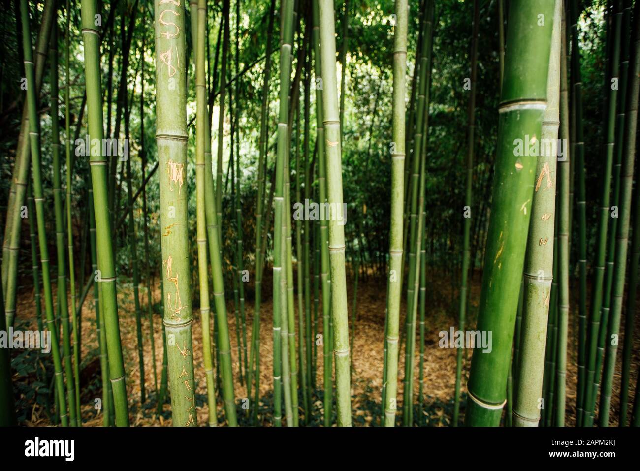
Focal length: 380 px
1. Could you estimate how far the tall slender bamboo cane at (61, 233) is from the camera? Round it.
That's 1.60 metres.
